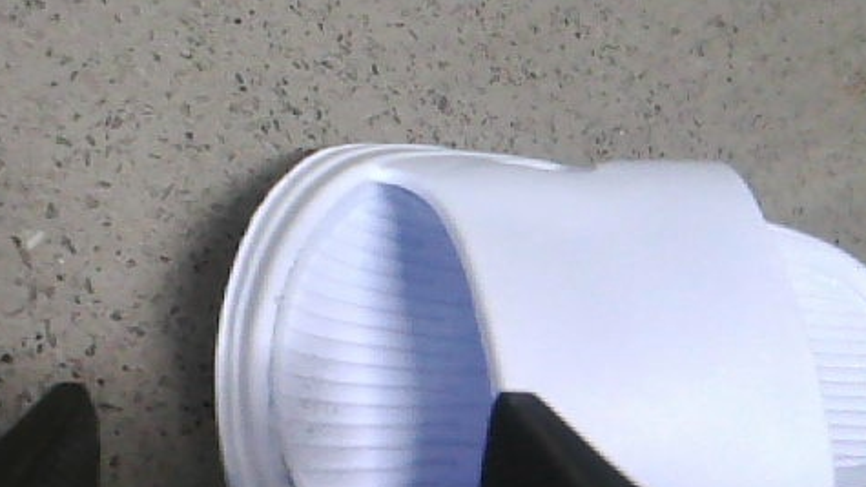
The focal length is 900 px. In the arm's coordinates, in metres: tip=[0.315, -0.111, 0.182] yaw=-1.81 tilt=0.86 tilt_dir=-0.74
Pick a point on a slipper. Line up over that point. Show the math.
Slipper: pixel (414, 281)
Going straight down, the gripper lands at: (114, 476)
Error right in the image: about 0.053 m
Error up in the image: about 0.041 m
Image right, in the arm's axes = (cos(yaw), sin(yaw)) = (cos(-1.81), sin(-1.81)) = (-0.237, -0.972)
Image up, in the arm's axes = (-sin(yaw), cos(yaw)) = (0.972, -0.237)
Move = error right * image right + error up * image up = 0.053 * (-0.237, -0.972) + 0.041 * (0.972, -0.237) = (0.027, -0.061) m
Goal = tip + move = (0.315, -0.111) + (0.027, -0.061) = (0.342, -0.172) m
Length of the move = sqrt(0.027^2 + (-0.061)^2) = 0.067 m
Lined up before the move (within 0.02 m)? 0.067 >= 0.02, so no
